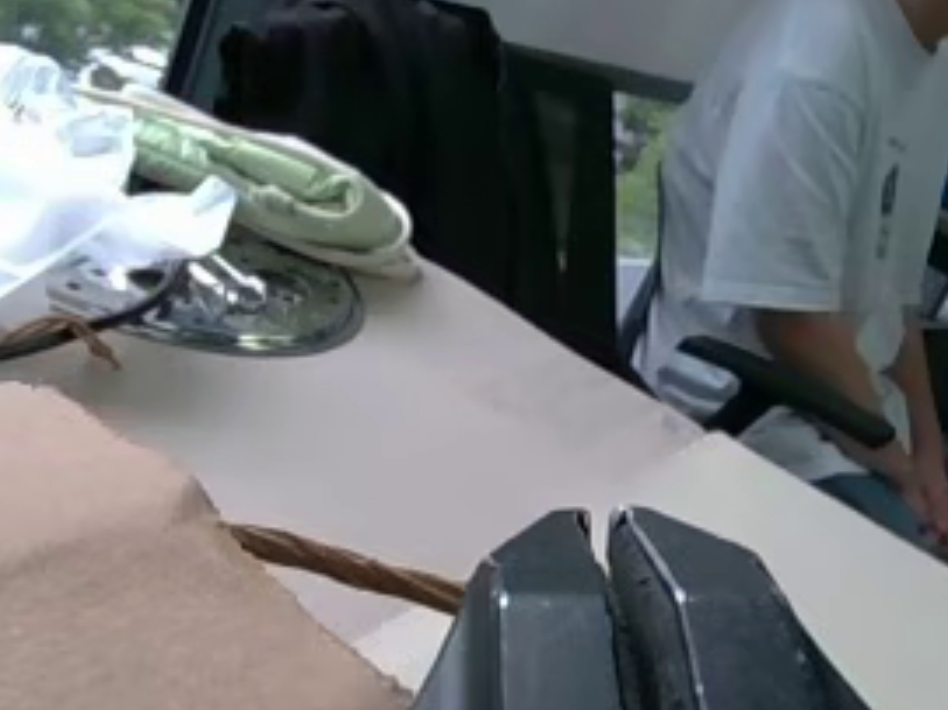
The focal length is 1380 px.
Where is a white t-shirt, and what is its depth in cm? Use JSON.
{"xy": [792, 218], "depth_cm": 119.8}
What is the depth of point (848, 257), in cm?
127.9
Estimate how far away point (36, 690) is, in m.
0.115
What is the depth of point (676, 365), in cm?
126.2
